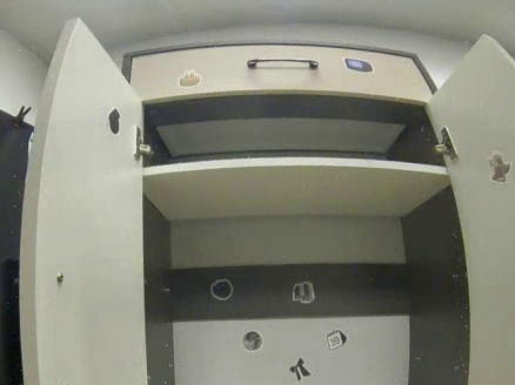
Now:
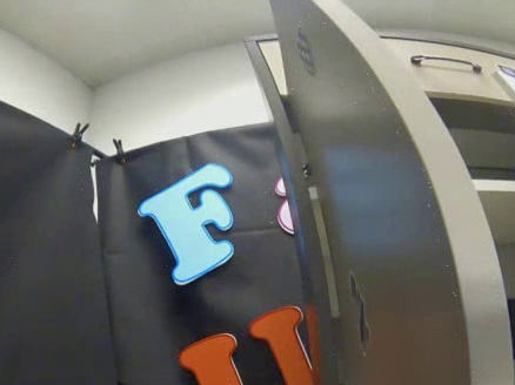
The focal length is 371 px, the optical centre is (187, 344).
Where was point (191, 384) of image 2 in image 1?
hidden
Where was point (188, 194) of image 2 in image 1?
hidden
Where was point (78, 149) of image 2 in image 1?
[19, 128]
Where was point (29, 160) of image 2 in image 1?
out of view
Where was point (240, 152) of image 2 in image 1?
hidden
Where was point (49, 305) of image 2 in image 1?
out of view
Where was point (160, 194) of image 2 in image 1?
hidden
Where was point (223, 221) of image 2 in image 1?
hidden
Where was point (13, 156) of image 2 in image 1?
out of view
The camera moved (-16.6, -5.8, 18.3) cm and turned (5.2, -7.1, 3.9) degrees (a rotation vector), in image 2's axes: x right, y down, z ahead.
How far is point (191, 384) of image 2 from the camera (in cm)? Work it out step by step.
Match in image 1: hidden, so can't triangulate
Depth ~ 98.3 cm
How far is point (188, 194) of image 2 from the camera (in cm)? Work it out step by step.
Match in image 1: hidden, so can't triangulate
Depth ~ 97.3 cm
